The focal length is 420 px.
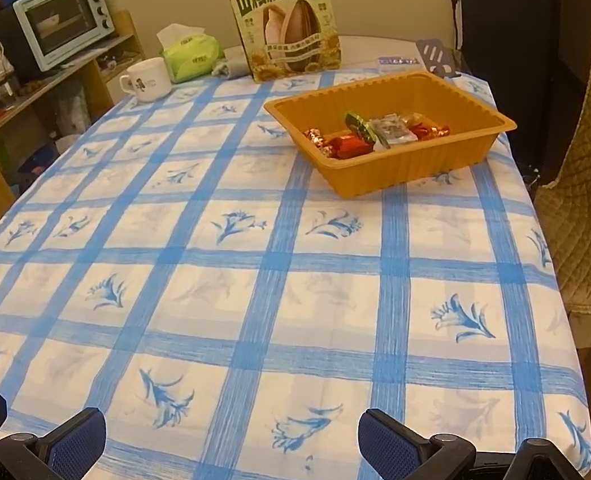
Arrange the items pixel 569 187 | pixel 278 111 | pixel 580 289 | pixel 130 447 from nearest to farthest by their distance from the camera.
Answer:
pixel 130 447
pixel 278 111
pixel 580 289
pixel 569 187

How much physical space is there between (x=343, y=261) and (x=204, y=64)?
0.728m

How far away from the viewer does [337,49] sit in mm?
834

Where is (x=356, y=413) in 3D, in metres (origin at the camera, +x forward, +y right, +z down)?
(0.297, 0.049, 0.128)

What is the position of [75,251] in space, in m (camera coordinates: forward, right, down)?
(0.493, -0.281, 0.008)

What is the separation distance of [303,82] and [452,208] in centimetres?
47.7

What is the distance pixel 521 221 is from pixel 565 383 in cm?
20.6

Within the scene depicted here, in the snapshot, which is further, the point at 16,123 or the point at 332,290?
the point at 16,123

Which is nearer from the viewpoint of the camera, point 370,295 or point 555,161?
point 370,295

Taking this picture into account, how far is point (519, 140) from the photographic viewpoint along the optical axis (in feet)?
3.805

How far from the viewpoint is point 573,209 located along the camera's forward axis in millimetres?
935

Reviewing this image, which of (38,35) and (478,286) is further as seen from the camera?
(38,35)

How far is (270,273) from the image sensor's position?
418mm

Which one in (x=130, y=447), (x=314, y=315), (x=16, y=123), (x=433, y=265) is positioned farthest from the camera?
(x=16, y=123)

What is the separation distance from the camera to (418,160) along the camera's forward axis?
19.05 inches

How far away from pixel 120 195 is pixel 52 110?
1270mm

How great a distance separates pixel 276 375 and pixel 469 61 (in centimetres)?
111.2

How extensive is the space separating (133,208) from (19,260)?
0.183m

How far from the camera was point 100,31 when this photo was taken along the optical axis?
144.4cm

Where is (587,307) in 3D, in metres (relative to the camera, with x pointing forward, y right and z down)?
(0.745, 0.638, 0.110)

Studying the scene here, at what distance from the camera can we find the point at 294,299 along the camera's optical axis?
0.390 metres

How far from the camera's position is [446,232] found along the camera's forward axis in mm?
437

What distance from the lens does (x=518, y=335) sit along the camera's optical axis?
329 mm
